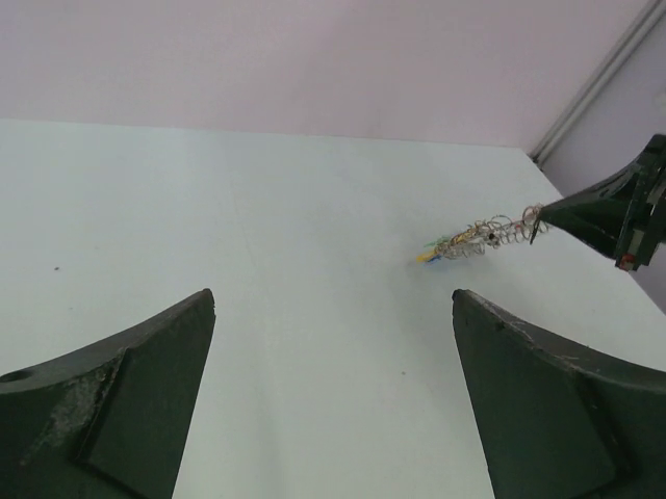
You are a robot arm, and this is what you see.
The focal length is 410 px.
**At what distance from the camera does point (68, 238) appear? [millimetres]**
The depth is 461mm.

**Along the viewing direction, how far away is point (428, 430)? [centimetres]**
It's 43.7cm away.

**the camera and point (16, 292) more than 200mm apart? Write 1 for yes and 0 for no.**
1

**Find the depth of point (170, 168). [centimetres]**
Close to 58.0cm.

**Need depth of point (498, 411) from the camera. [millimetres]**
Maybe 107mm.

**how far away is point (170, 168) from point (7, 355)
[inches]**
That's roughly 12.1in.

